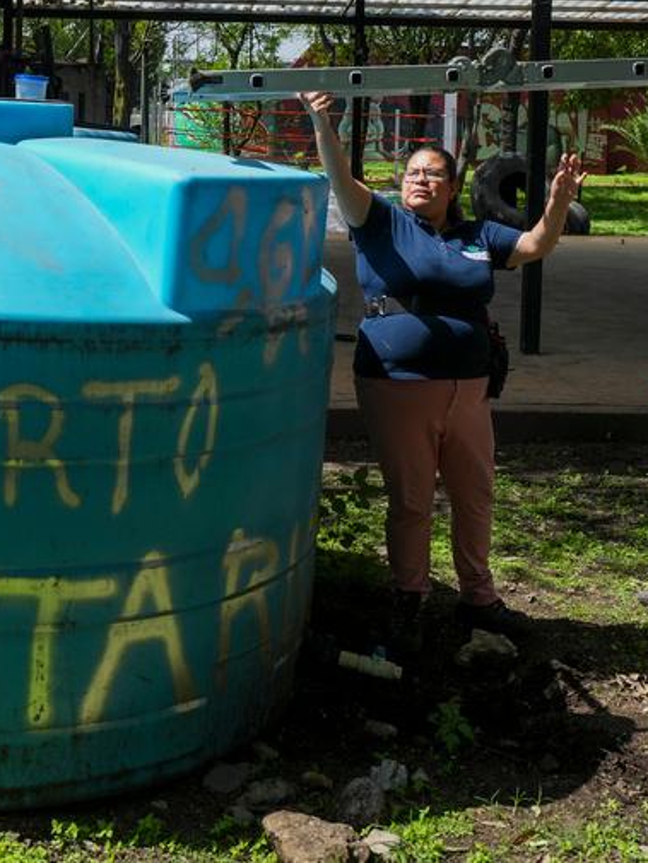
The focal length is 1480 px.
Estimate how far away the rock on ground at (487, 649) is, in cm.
486.7
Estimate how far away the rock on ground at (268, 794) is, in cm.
388.7
